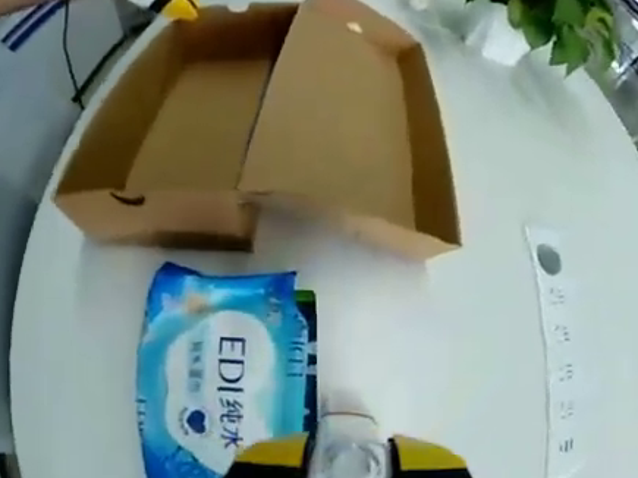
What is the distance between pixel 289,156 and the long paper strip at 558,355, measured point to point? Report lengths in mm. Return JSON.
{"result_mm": 318}
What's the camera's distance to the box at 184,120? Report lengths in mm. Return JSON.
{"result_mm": 306}
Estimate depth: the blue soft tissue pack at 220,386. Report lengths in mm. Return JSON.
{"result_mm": 173}
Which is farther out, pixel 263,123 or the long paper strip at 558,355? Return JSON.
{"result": "long paper strip at 558,355"}
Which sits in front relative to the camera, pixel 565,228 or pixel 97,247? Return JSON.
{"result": "pixel 97,247"}
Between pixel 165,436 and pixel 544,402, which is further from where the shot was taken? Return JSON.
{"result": "pixel 544,402"}
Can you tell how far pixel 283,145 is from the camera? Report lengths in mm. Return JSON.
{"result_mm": 198}
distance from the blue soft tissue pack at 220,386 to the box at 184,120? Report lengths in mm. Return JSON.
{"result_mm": 277}
